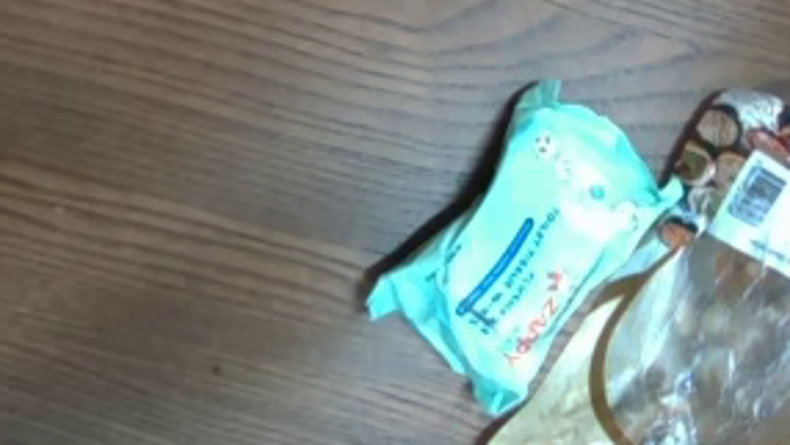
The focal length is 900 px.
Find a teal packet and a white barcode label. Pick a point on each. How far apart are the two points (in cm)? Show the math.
Teal packet: at (487, 288), depth: about 35.4 cm
White barcode label: at (783, 222), depth: about 36.3 cm
Difference across the image: about 12.4 cm
Depth difference = 36.3 - 35.4 = 0.9 cm
Distance = sqrt(difference across the image^2 + depth difference^2) = sqrt(12.4^2 + 0.9^2) = 12.4 cm
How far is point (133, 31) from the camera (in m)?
0.379
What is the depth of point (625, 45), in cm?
39.3
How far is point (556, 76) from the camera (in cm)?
39.1
